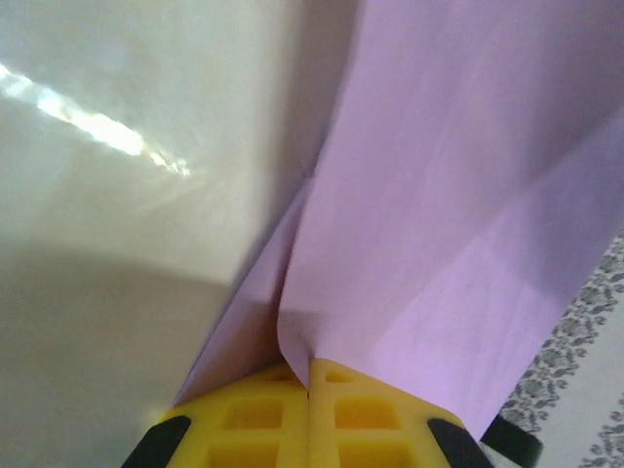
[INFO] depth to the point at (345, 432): 6.0 centimeters
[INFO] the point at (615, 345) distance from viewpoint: 59.2 centimeters
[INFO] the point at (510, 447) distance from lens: 46.9 centimeters
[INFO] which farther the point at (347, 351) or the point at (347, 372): the point at (347, 351)
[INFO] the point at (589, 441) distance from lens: 58.5 centimeters
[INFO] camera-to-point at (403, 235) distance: 10.0 centimeters
